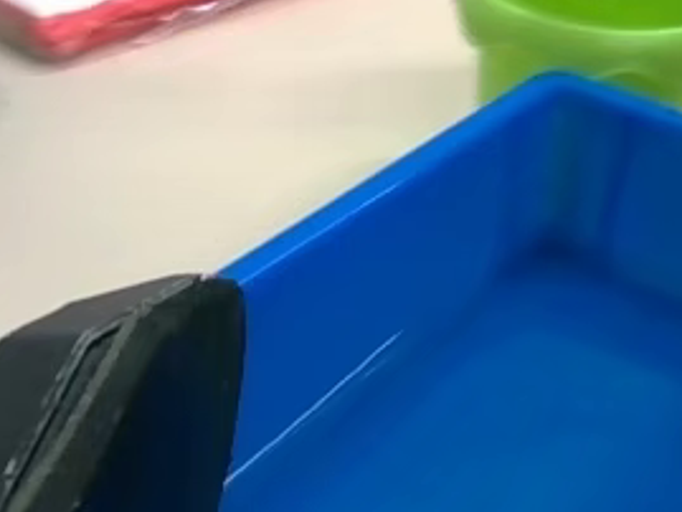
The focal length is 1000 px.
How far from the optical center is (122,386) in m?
0.069

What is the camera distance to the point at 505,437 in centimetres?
28.6

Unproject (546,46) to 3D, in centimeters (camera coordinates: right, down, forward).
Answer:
(6.8, -7.0, 33.2)

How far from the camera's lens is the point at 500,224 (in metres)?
0.339

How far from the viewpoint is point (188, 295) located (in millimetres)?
85

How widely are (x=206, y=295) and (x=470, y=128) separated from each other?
232 mm

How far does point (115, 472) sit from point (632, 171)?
11.20 inches

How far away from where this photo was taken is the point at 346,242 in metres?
0.273

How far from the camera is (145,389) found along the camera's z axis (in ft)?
0.233

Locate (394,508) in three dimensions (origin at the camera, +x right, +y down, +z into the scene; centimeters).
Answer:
(1.4, 6.7, 26.3)

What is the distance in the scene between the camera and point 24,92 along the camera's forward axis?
0.513 metres

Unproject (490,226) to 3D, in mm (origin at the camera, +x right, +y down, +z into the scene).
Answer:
(50, -10, 336)

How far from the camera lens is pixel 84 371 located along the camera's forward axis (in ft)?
0.230

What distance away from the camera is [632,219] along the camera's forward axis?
333 mm
